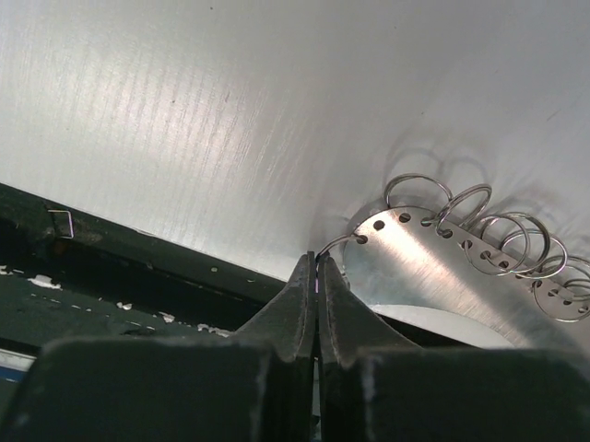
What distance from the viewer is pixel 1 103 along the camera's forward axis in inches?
5.02

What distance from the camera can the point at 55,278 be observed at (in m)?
0.162

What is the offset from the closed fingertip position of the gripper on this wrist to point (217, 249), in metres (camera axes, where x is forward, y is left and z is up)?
(0.005, 0.038, 0.006)

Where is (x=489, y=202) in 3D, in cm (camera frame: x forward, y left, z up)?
(14.3, -7.3, 0.7)

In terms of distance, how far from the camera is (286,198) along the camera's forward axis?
0.144m

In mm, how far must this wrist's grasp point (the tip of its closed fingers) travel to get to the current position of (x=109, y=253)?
83

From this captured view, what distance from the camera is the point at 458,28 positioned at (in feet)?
0.373

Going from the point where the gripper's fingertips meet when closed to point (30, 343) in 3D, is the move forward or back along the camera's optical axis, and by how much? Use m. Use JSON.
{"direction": "forward", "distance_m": 0.029}

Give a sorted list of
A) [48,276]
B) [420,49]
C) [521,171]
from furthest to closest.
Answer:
1. [48,276]
2. [521,171]
3. [420,49]

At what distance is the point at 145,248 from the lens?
15.8cm

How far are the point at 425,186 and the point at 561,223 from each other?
0.059 metres

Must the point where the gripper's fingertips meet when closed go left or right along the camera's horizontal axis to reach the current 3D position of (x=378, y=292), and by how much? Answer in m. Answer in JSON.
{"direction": "right", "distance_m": 0.027}

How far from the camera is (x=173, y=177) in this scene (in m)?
0.140

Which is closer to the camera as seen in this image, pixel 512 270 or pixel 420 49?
pixel 420 49

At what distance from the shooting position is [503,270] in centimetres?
15.6

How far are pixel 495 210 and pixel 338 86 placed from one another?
0.076 m

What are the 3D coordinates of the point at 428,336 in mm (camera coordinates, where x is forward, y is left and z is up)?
(180, -62, -54)

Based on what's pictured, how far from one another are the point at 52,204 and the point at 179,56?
75 mm

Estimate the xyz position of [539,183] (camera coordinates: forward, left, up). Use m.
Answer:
(0.139, -0.090, 0.014)

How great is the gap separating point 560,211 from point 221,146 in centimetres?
12.8

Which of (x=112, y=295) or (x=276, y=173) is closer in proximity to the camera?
(x=276, y=173)

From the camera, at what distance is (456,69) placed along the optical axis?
0.393 ft

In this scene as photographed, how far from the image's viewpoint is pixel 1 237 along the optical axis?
6.20 inches

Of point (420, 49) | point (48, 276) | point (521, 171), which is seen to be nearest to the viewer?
point (420, 49)

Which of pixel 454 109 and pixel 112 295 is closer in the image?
pixel 454 109

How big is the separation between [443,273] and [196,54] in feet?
0.398

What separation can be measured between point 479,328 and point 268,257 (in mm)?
102
